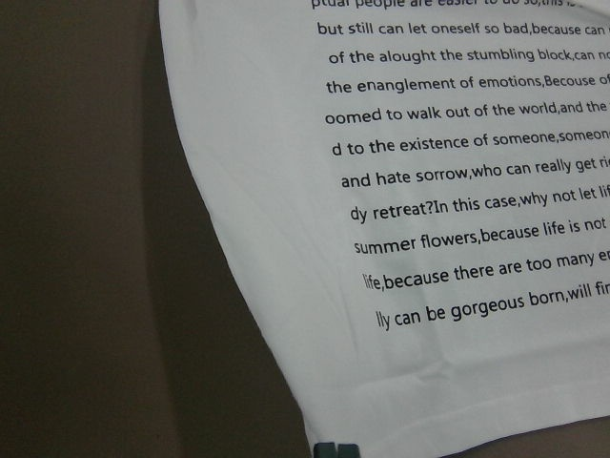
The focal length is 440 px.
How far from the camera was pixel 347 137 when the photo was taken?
0.297 meters

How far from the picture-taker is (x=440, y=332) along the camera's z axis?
10.90 inches

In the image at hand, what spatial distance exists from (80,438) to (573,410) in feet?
0.957

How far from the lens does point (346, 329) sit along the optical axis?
10.48 inches

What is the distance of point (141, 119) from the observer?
0.275m

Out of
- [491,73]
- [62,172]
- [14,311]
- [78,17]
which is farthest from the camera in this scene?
[491,73]

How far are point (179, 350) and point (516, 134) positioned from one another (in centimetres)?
27.2

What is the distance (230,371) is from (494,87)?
271mm

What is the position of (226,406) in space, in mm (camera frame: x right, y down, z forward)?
(-44, 97, 246)

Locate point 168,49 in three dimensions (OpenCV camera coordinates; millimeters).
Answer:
(-89, -118, 286)

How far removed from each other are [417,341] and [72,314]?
20.0 cm

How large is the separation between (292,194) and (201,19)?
134 millimetres

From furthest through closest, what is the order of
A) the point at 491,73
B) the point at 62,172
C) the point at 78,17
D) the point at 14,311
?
the point at 491,73 > the point at 78,17 > the point at 62,172 > the point at 14,311

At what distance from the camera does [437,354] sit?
27.3 cm

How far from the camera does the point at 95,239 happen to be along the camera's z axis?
0.834 ft

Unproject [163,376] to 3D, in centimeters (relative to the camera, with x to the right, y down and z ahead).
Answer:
(-7.8, 8.0, 24.4)

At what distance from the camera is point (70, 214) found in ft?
0.835

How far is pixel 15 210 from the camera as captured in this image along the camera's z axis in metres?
0.250

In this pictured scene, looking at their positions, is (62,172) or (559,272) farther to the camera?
(559,272)

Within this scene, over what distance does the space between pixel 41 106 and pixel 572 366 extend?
1.215 ft

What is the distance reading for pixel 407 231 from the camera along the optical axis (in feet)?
0.946

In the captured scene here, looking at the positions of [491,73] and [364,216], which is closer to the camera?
[364,216]

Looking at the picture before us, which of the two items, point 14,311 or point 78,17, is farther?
point 78,17
